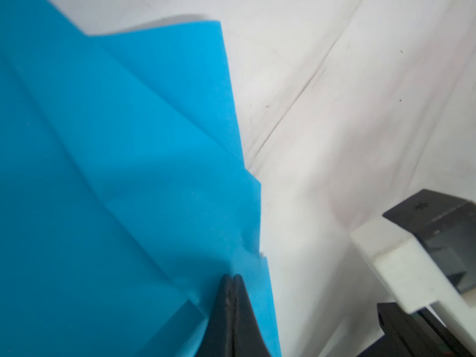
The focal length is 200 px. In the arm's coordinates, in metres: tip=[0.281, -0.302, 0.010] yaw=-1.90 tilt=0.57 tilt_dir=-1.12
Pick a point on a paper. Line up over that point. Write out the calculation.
Paper: at (103, 154)
Spot straight below the gripper: (227, 286)
Gap right in the picture ≈ -0.048 m
Gap up in the picture ≈ 0.059 m
Picture right, in the arm's axes = (cos(yaw), sin(yaw)) = (cos(-1.90), sin(-1.90)) = (-0.323, -0.946)
Picture up, in the arm's axes = (-sin(yaw), cos(yaw)) = (0.946, -0.323)
Move = gap right × picture right + gap up × picture up = -0.048 × (-0.323, -0.946) + 0.059 × (0.946, -0.323) = (0.071, 0.026) m
Goal = tip + move = (0.281, -0.302) + (0.071, 0.026) = (0.352, -0.276) m
Distance to move = √(0.071² + 0.026²) = 0.076 m
Lined up before moving (within 0.02 m)? 0.076 ≥ 0.02, so no
